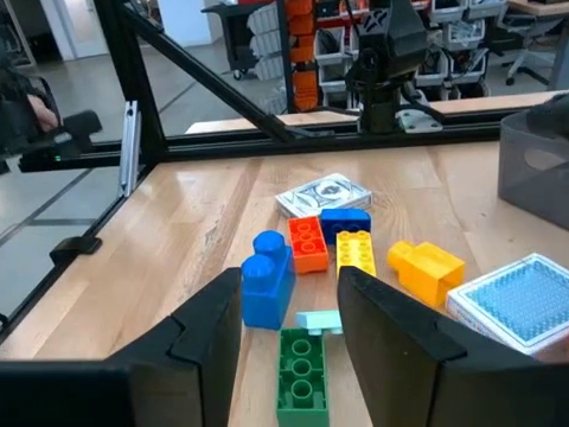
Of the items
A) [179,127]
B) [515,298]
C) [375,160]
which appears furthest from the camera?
[179,127]

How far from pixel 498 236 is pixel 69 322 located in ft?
1.353

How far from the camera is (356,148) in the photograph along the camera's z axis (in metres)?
0.581

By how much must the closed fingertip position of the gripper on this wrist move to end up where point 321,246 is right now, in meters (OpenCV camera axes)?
(0.033, 0.011, 0.253)

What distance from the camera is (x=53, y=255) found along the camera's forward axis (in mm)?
434

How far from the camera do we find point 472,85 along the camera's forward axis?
202.6 cm

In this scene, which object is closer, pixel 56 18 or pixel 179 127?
pixel 179 127

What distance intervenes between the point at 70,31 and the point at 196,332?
5.966 meters

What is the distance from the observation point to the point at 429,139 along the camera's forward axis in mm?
563

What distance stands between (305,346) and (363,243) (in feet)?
0.397

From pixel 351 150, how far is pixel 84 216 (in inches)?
81.48

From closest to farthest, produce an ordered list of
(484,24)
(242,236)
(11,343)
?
(11,343) → (242,236) → (484,24)

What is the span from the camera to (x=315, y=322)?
27.2 centimetres

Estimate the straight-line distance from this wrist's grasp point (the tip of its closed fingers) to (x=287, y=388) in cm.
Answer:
17.3

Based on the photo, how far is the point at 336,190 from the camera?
450mm

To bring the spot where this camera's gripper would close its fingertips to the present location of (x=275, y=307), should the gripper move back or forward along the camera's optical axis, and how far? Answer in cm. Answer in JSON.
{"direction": "forward", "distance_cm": 19.0}

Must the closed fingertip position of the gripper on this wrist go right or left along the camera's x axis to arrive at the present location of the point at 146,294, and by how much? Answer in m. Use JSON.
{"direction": "left", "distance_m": 0.136}

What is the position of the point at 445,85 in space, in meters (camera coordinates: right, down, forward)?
(0.803, -0.641, 2.004)

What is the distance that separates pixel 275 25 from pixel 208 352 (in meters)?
2.632

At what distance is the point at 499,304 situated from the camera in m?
0.288

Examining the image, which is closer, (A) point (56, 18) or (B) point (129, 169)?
(B) point (129, 169)

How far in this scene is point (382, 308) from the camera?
7.9 centimetres

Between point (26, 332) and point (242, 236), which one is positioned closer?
point (26, 332)

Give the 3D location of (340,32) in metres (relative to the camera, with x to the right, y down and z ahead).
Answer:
(0.337, -1.097, 2.368)

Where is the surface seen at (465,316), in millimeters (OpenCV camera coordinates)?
(132, 75, 292)

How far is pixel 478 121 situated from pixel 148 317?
1.733 ft

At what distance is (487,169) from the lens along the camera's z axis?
0.491 metres
